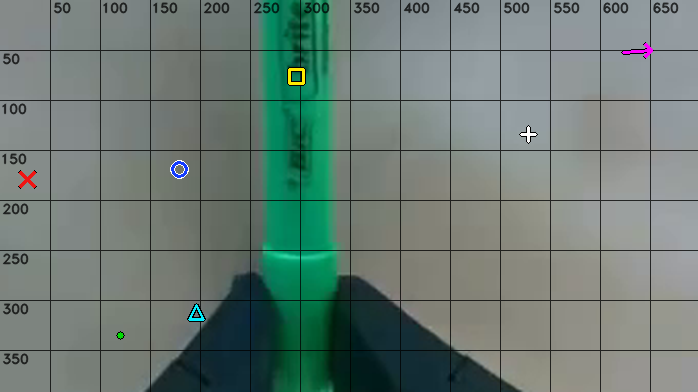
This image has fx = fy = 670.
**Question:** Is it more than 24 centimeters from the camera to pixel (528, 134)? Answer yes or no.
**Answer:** no

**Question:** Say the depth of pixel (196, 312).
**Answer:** 11.0 centimeters

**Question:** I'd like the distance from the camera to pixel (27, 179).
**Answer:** 10.1 centimeters

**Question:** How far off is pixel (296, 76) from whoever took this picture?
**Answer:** 9.4 centimeters

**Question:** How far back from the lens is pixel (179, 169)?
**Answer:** 10.6 centimeters

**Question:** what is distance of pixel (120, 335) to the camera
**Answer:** 10.8 centimeters

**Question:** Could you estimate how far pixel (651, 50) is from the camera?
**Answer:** 12.0 centimeters

